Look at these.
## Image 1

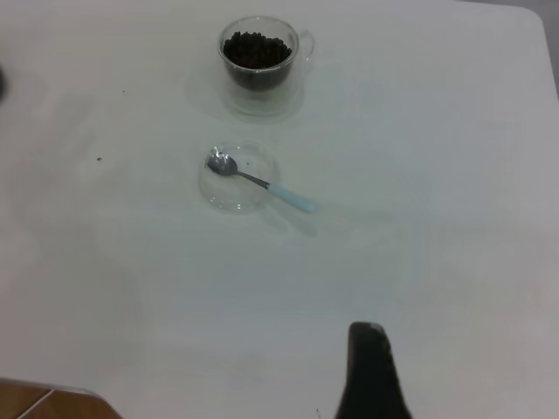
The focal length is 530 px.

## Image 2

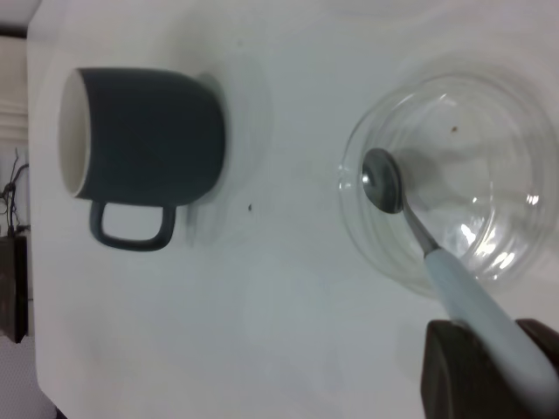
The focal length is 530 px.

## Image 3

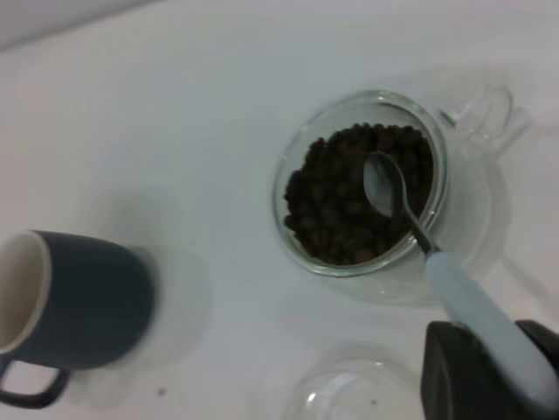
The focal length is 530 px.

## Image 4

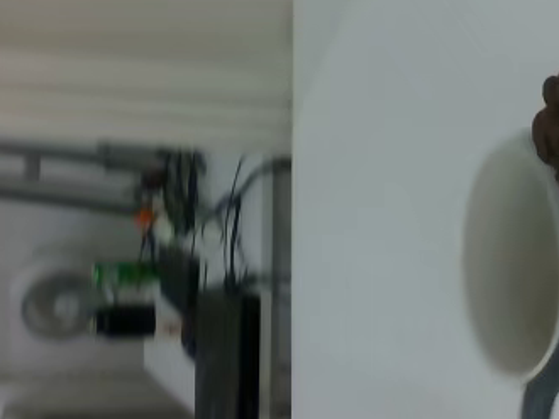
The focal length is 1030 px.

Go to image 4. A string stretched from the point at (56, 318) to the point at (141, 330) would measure 31 cm.
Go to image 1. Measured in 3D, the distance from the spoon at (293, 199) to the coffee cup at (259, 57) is 17 cm.
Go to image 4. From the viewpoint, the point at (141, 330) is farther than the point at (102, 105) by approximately 136 cm.
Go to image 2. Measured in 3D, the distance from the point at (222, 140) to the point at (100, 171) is 8 cm.
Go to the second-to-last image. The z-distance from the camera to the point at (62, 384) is 39 cm.
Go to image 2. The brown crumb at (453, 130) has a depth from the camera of 21 cm.
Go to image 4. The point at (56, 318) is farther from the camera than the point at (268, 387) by 118 cm.
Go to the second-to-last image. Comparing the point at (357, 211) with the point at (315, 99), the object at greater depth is the point at (315, 99).
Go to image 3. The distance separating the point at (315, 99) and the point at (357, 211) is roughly 14 cm.
